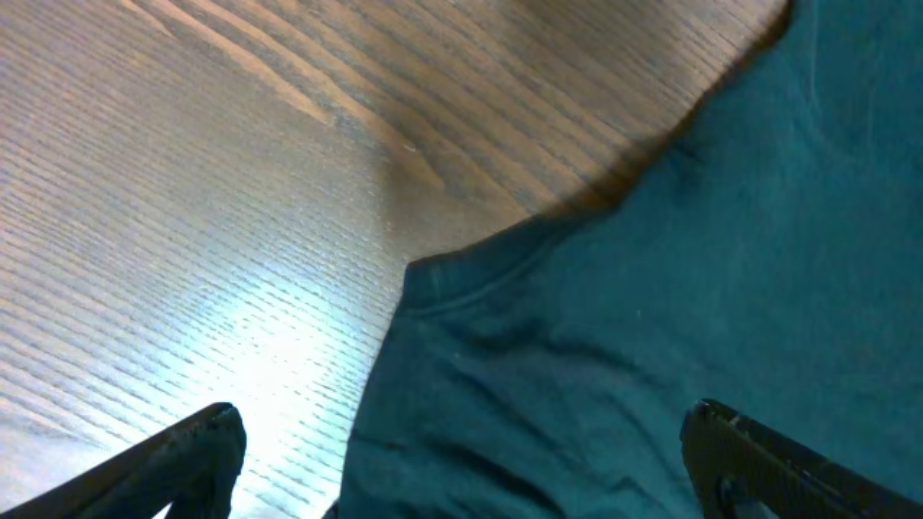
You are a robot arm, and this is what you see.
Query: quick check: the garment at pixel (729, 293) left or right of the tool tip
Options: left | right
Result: right
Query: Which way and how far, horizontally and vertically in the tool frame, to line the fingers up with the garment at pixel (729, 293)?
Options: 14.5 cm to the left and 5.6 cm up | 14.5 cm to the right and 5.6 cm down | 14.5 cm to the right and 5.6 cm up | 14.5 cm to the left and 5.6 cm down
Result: 14.5 cm to the right and 5.6 cm down
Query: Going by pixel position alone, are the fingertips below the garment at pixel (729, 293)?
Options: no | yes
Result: yes
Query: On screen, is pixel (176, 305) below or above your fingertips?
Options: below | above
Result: above
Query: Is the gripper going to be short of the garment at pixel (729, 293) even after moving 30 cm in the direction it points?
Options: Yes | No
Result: No
